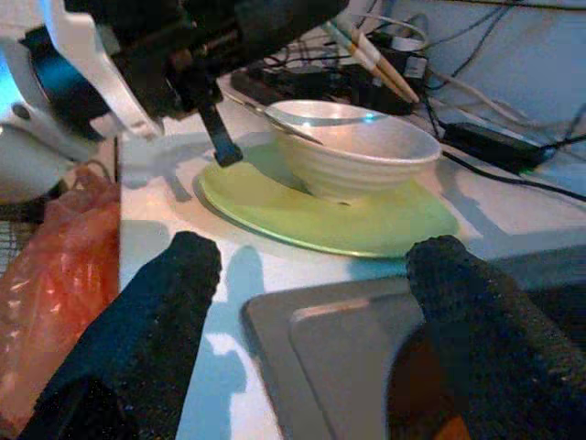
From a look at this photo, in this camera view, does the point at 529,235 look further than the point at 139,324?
Yes

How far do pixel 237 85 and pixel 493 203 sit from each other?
1.593 feet

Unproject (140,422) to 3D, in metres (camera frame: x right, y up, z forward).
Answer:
(-0.024, -0.033, 0.059)

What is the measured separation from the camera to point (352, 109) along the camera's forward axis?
1.304ft

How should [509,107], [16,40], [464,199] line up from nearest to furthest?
[16,40] < [464,199] < [509,107]

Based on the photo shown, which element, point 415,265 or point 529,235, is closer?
point 415,265

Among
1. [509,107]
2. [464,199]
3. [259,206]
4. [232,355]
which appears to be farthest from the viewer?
[509,107]

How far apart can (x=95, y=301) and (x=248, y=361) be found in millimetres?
296

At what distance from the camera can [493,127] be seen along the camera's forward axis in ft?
1.827

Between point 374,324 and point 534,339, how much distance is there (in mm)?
167

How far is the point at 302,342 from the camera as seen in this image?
20.2 centimetres

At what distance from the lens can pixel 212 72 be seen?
0.174 metres

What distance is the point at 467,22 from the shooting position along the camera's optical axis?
0.598 meters

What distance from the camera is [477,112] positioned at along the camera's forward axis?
1.925ft

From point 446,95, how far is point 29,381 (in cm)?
73.5

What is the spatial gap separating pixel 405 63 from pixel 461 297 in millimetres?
648

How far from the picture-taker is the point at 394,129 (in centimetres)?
37.7

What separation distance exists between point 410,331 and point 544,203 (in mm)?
307

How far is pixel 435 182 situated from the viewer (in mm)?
428

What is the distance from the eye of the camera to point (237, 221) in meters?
0.285

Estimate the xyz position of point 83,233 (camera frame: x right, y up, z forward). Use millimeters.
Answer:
(-231, -19, 412)

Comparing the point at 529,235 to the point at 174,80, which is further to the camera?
the point at 529,235

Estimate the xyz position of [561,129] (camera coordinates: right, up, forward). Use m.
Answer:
(0.356, 0.113, 0.471)
